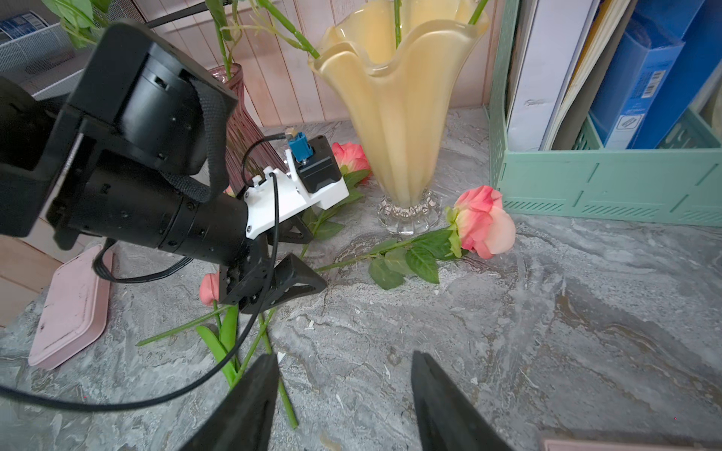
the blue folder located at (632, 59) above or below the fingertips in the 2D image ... above
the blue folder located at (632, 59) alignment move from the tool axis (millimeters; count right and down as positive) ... 242, -108
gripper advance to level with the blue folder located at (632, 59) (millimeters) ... 190
